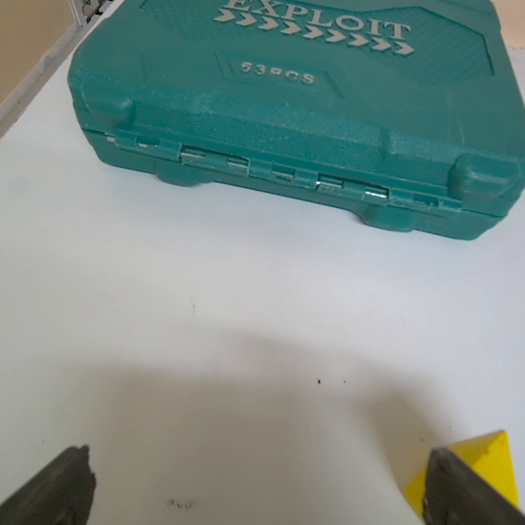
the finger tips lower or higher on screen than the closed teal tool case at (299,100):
lower
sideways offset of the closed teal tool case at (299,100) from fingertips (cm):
2.0 right
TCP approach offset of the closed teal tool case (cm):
12.4
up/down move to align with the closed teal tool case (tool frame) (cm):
8.3 up
